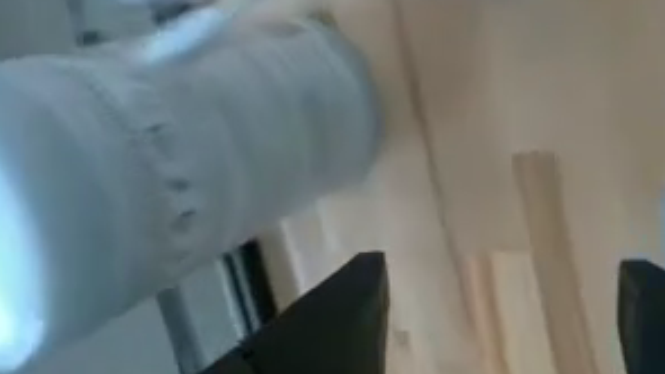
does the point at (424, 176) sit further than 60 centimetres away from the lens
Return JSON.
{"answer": false}
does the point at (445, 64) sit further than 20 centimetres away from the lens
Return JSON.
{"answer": true}
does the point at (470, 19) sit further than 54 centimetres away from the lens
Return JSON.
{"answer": false}
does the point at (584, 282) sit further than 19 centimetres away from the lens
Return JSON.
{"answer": true}
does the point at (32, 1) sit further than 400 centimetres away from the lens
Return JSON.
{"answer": false}
